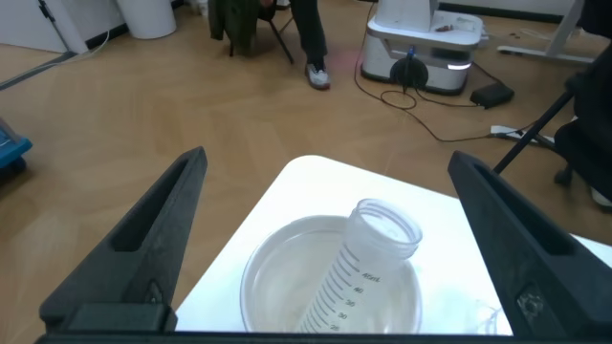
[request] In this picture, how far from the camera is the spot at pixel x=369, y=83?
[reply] 1.777 m
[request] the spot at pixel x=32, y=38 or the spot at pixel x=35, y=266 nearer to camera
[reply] the spot at pixel x=35, y=266
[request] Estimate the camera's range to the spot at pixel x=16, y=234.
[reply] 1.114 m
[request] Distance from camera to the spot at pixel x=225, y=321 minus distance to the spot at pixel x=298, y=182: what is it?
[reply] -0.086 m
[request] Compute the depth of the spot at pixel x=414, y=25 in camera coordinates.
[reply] 1.560 m
